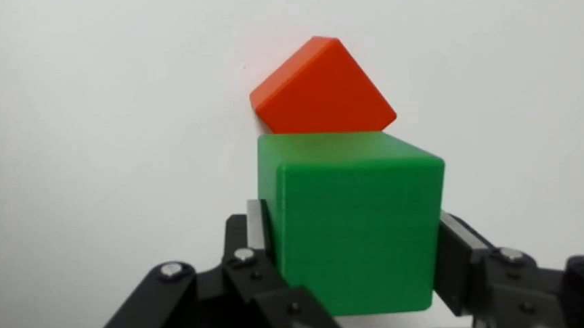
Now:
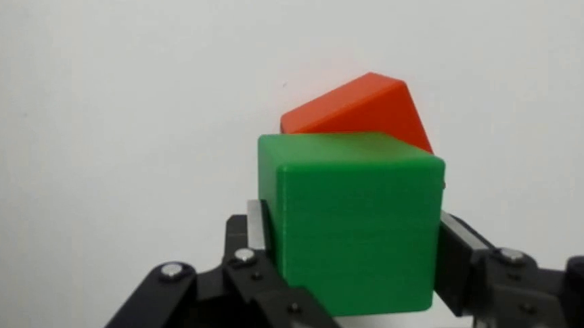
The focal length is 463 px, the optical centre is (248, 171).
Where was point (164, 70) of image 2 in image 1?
[138, 84]
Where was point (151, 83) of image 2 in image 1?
[130, 98]
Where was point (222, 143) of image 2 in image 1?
[205, 133]
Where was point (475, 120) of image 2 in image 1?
[416, 51]
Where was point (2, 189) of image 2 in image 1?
[32, 223]
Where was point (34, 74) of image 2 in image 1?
[31, 118]
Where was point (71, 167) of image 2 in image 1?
[84, 188]
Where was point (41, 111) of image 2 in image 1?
[46, 148]
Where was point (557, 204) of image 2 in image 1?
[509, 104]
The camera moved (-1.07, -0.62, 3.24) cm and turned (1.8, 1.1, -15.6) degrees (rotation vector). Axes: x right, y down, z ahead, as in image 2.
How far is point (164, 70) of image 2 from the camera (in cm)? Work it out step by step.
Same point in image 1: (138, 84)
Lens distortion: small
With the camera's turn undone = (138, 84) rotated by (-1.8, -1.1, 15.6) degrees = (155, 71)
Parallax in x = 155 - 164 = -9 px, too small to triangulate
Depth ≈ 22.4 cm
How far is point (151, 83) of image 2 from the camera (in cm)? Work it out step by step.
Same point in image 1: (130, 98)
Lens distortion: small
With the camera's turn undone = (130, 98) rotated by (-1.8, -1.1, 15.6) degrees = (143, 82)
Parallax in x = 143 - 151 = -8 px, too small to triangulate
Depth ≈ 22.6 cm
